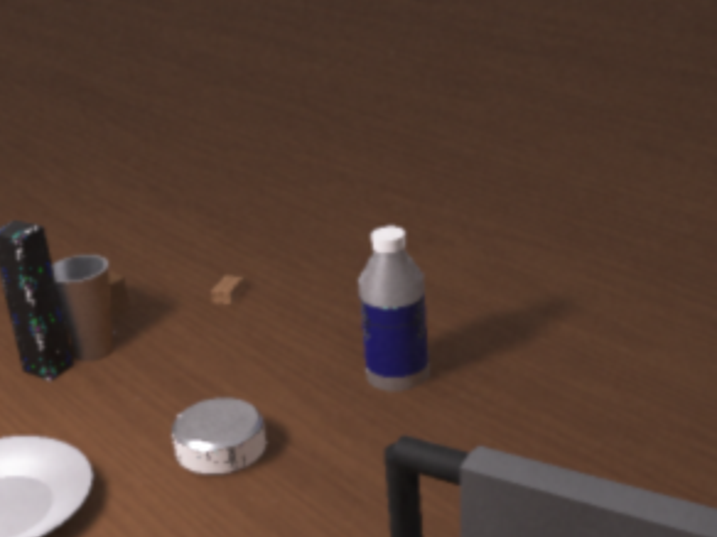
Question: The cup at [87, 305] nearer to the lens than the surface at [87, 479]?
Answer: No

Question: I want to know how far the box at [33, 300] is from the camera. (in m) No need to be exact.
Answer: 1.2 meters

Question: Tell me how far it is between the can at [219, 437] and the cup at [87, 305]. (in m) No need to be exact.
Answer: 0.3 meters

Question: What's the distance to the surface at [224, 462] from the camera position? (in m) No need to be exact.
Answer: 1.1 meters

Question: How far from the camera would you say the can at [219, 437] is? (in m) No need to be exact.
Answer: 1.1 meters

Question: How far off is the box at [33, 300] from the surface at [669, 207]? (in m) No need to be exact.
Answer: 0.8 meters

